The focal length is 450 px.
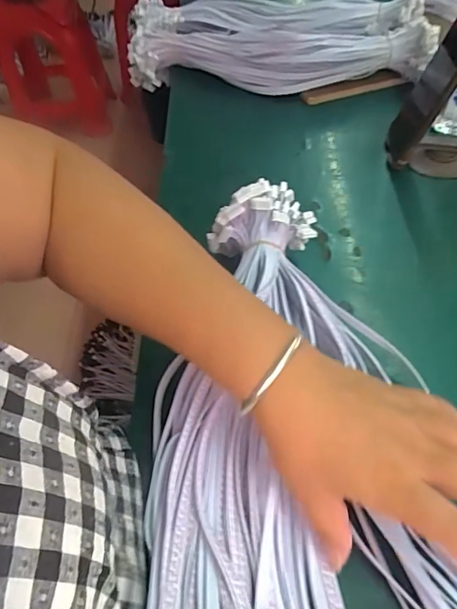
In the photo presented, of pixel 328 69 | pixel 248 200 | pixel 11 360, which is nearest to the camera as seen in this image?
pixel 11 360

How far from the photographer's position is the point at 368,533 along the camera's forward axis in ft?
0.83

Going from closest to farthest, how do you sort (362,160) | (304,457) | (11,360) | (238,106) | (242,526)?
1. (11,360)
2. (304,457)
3. (242,526)
4. (362,160)
5. (238,106)

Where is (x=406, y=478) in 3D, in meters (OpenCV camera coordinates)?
(0.088, 0.086, 0.213)

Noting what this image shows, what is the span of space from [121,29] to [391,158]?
217.6 cm

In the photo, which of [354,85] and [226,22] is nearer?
[354,85]

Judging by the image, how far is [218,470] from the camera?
10.86 inches

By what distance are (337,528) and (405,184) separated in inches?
14.84

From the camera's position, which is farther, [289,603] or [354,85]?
[354,85]

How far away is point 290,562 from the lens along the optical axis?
0.818 ft

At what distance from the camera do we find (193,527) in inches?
10.14

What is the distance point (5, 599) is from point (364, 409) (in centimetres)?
17.6

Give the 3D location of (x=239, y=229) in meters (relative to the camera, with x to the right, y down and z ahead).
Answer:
(0.009, -0.059, 0.365)

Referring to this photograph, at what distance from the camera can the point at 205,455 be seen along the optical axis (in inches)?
11.17

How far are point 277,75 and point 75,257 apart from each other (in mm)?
458

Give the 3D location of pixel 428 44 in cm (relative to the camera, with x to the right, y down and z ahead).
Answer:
(24.9, -32.2, 58.0)

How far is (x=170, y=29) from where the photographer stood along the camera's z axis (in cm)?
67.4

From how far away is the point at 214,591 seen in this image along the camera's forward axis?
0.23 meters

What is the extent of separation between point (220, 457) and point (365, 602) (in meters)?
0.12

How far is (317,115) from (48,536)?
0.60 m

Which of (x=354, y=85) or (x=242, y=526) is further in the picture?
(x=354, y=85)

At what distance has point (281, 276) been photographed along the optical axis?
354mm

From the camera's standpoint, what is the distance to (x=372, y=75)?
61.5 cm
